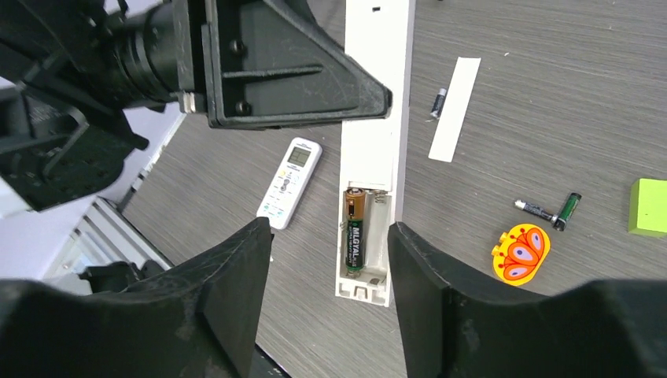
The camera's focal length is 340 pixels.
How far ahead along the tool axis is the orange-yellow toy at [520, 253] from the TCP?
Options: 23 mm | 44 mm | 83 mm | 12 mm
83 mm
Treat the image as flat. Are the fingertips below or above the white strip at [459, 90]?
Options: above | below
below
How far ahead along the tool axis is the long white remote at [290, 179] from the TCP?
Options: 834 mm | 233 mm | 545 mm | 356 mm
233 mm
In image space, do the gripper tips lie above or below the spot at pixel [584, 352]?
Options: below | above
above
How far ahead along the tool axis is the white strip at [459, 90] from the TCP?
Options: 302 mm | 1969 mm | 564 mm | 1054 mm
302 mm
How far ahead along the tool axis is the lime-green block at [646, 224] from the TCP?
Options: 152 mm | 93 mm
93 mm
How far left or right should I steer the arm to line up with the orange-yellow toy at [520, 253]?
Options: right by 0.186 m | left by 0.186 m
right by 0.186 m
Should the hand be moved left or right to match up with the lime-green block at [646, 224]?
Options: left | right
right
